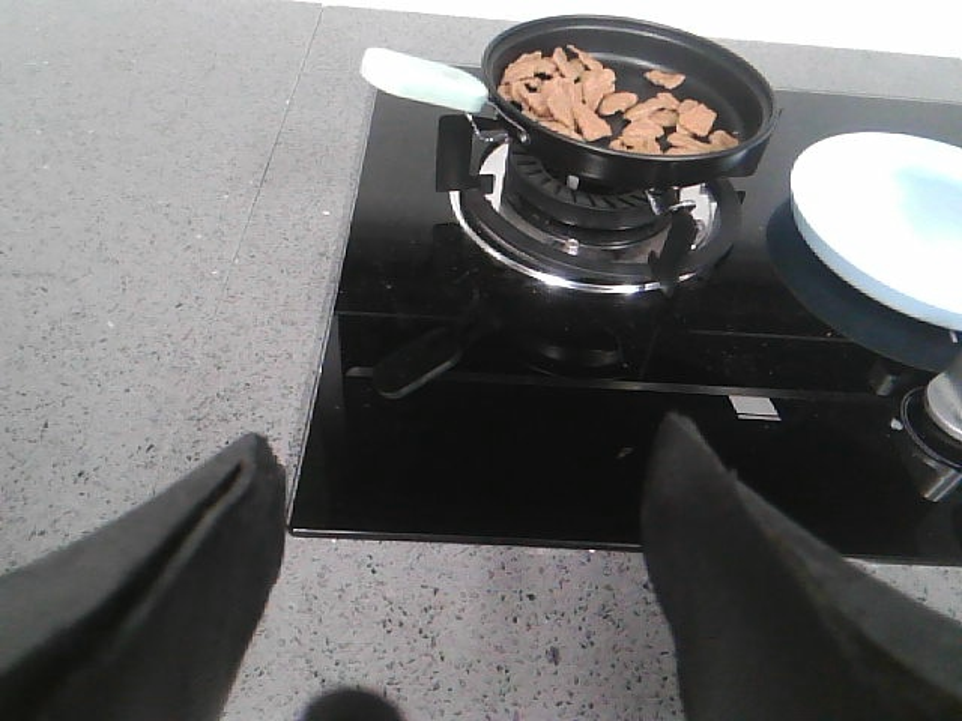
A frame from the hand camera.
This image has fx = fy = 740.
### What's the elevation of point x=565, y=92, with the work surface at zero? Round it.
0.08 m

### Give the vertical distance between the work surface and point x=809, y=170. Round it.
0.02 m

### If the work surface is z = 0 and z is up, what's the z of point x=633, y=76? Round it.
0.07 m

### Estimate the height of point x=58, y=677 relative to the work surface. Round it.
0.22 m

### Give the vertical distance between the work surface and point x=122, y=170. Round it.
0.00 m

